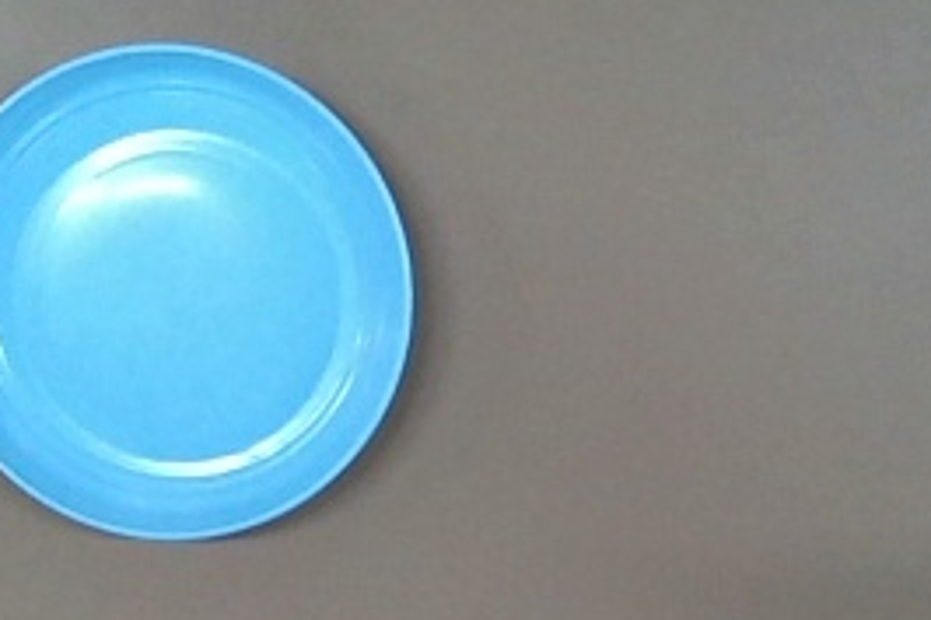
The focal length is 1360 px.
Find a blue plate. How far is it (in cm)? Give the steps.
Position in the image: (166, 264)
Opposite edges: (168, 47), (168, 537)
Size in the image = 537 - 47 = 490 px
Physical size ~ 19.9 cm
Depth = focal length * physical size / size in the image = 1360 * 19.9 / 490 = 55.2 cm
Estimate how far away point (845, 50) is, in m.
0.548
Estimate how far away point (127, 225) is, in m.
0.558
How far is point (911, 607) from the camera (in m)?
0.585
